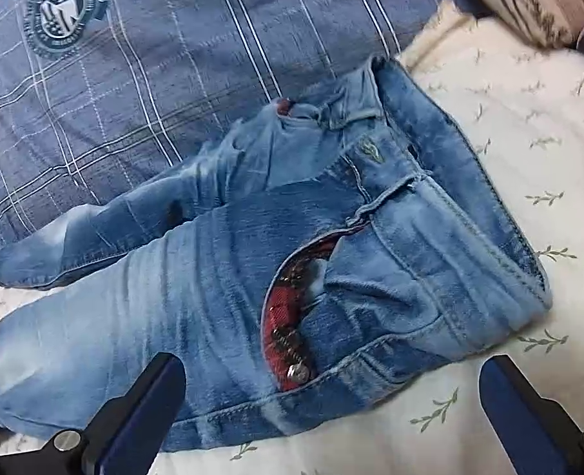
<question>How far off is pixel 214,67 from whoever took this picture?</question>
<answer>Roughly 469 mm.</answer>
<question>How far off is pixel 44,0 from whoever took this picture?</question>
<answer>Roughly 444 mm.</answer>
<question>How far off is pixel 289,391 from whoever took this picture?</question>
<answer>Roughly 177 mm.</answer>
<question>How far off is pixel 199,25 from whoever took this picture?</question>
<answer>Roughly 454 mm.</answer>
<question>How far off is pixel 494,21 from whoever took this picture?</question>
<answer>Roughly 364 mm.</answer>
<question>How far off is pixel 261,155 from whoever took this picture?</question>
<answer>Roughly 363 mm.</answer>
